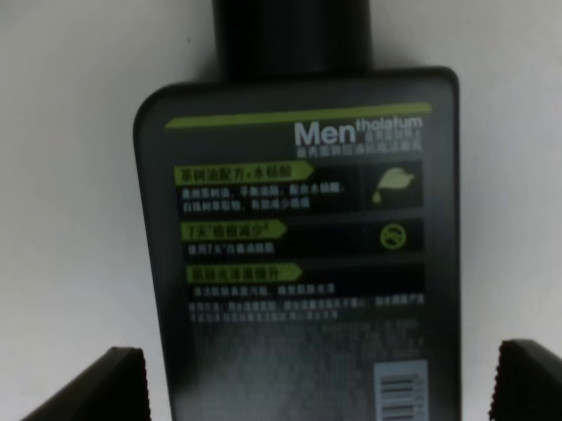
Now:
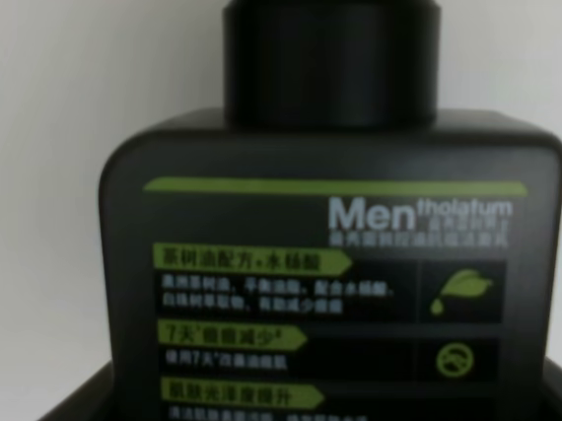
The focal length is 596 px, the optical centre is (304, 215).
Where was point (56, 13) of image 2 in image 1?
out of view
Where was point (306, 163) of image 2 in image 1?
moved
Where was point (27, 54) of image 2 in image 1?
out of view
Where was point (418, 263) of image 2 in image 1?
moved
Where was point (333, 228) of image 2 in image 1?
moved
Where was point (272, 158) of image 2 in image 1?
moved
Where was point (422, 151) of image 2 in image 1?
moved
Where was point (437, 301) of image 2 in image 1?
moved
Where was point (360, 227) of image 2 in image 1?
moved
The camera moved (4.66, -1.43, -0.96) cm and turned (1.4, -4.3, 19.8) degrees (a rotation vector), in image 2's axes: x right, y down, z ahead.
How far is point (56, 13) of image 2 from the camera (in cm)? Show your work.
Same point in image 1: out of view, so can't triangulate
Depth ≈ 14.6 cm
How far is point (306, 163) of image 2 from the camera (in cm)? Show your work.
Same point in image 1: it moved, so can't triangulate
Depth ≈ 7.5 cm
